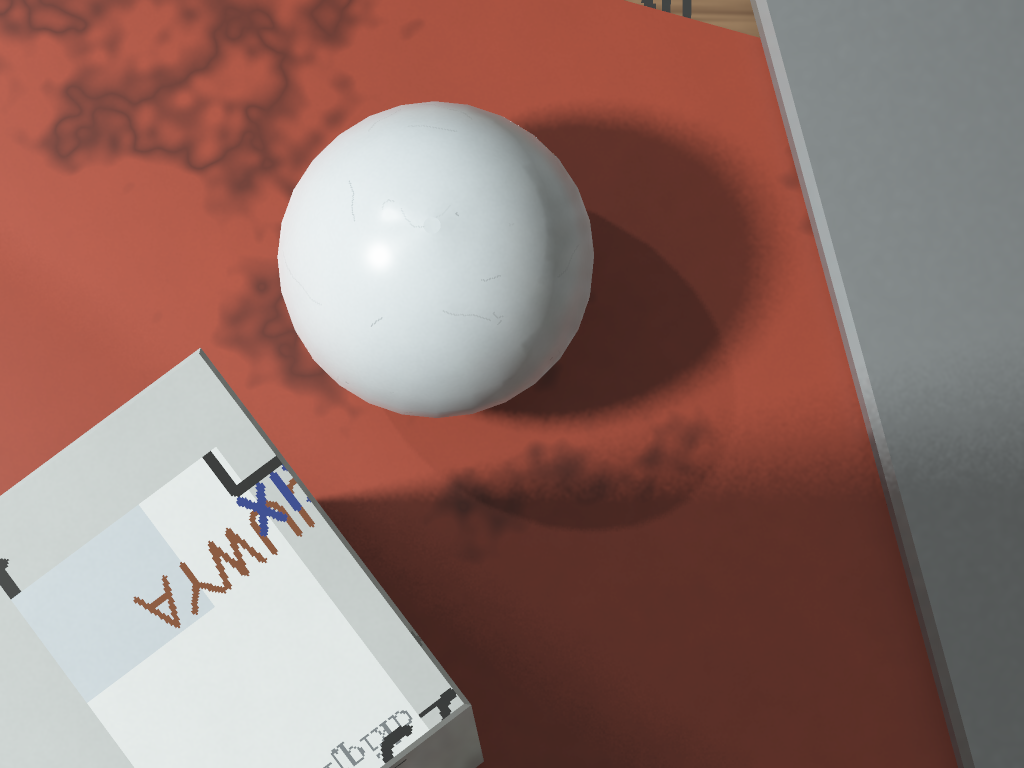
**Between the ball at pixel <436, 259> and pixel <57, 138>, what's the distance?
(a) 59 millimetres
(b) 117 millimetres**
(b)

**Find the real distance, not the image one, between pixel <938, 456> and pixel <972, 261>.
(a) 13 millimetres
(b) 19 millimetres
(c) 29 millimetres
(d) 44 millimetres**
(d)

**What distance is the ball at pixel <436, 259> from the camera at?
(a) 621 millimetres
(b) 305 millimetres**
(a)

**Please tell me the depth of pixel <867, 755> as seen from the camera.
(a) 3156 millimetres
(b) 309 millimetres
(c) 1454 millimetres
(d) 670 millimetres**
(d)

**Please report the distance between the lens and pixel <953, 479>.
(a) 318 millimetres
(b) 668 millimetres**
(b)

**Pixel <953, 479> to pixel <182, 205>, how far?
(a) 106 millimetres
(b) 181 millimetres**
(b)

